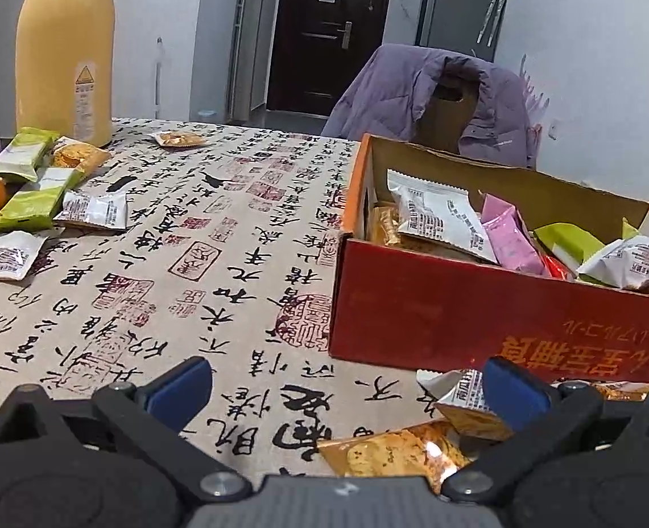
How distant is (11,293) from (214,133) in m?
0.43

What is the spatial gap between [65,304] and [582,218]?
45.1 cm

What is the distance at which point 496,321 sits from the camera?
0.628ft

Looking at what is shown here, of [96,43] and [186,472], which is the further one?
[96,43]

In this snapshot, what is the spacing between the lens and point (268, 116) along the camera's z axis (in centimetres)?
416.4

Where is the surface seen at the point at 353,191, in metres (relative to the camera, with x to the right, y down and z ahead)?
(0.016, -0.040, 0.232)

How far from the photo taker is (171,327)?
0.22 meters

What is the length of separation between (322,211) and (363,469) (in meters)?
0.27

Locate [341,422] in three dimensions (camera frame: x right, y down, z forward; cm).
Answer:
(0.7, 7.1, 18.2)

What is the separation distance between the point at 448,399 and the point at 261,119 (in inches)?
162.52

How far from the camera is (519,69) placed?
84.25 inches

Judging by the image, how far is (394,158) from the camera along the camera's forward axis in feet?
1.25

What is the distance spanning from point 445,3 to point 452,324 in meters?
3.00

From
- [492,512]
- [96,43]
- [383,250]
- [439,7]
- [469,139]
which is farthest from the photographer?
[439,7]

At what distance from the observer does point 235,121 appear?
12.007 ft

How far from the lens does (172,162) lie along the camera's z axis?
0.46 metres

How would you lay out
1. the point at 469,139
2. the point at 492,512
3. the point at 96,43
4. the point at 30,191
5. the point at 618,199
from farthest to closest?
the point at 469,139 > the point at 96,43 > the point at 618,199 > the point at 30,191 > the point at 492,512

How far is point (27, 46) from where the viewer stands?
0.36 metres

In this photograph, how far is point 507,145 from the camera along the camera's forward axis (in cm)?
108.9

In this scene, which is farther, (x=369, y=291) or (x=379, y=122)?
(x=379, y=122)

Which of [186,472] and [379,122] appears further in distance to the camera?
[379,122]

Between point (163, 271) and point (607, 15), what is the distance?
5.907 feet

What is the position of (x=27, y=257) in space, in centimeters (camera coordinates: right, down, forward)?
(-20.2, -0.3, 23.7)
